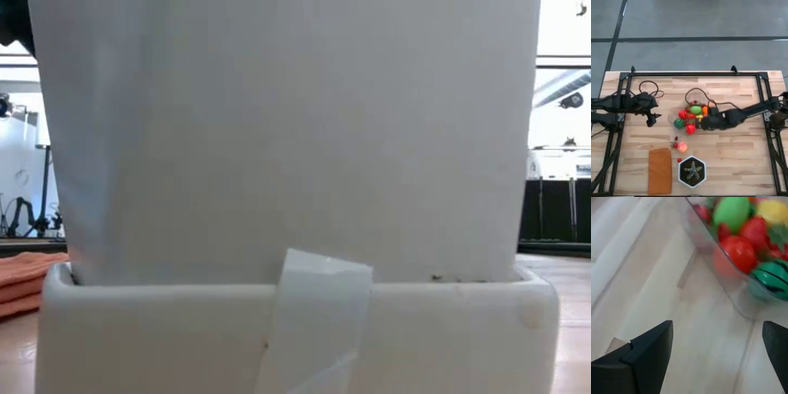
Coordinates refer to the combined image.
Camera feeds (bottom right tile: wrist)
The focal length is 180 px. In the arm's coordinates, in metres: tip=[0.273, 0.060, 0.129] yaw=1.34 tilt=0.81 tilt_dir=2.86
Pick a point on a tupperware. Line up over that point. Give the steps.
Tupperware: pixel (744, 307)
Going straight down, the gripper lands at: (706, 357)
Gap right in the image ≈ 0.055 m
Gap up in the image ≈ 0.066 m
Image right, in the arm's axes = (cos(yaw), sin(yaw)) = (cos(1.34), sin(1.34)) = (0.229, 0.973)
Image up, in the arm's axes = (-sin(yaw), cos(yaw)) = (-0.973, 0.229)
Move = gap right * image right + gap up * image up = 0.055 * (0.229, 0.973) + 0.066 * (-0.973, 0.229) = (-0.052, 0.069) m
New position = tip + move = (0.273, 0.060) + (-0.052, 0.069) = (0.221, 0.129) m
Distance to move = sqrt((-0.052)^2 + 0.069^2) = 0.086 m
Lined up before the move (within 0.02 m)? 0.086 >= 0.02, so no
